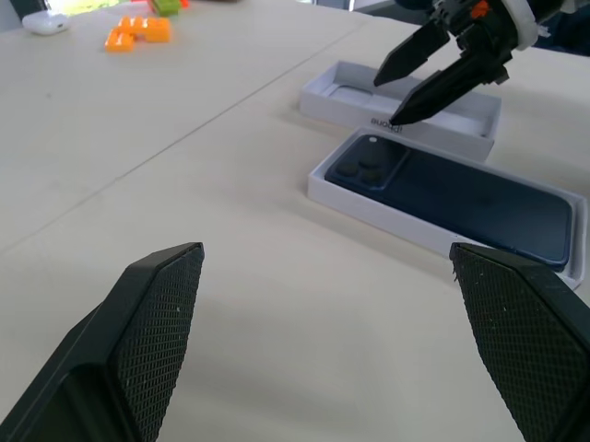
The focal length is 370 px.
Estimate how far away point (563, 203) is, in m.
0.241
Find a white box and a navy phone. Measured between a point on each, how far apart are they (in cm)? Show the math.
White box: at (474, 115), depth ≈ 35.4 cm
Navy phone: at (383, 170), depth ≈ 25.6 cm
Difference in the image plane ≈ 13.3 cm
Depth difference = 35.4 - 25.6 = 9.8 cm
Straight-line distance = √(difference in the image plane² + depth difference²) = √(13.3² + 9.8²) = 16.5 cm
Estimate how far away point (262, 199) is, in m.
0.257
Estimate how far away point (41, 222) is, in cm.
23.3
